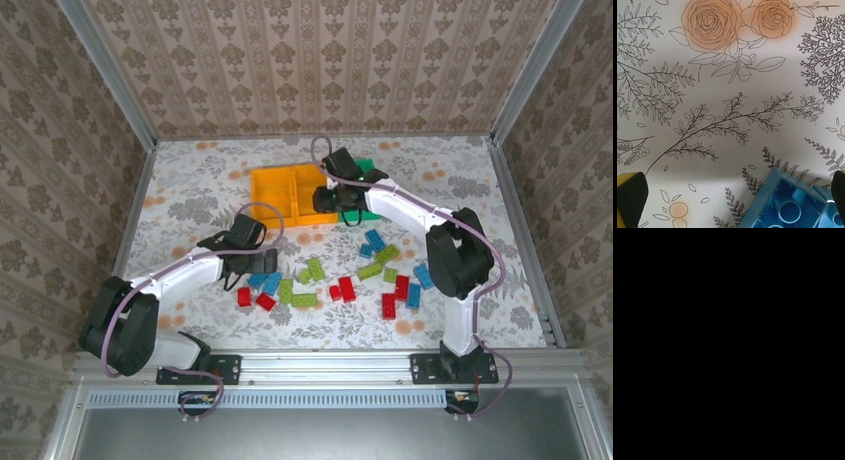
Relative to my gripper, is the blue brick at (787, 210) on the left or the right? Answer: From what I can see, right.
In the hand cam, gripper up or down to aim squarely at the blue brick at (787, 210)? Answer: Nudge it down.
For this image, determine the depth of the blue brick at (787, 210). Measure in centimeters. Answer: It's 10.9 centimeters away.
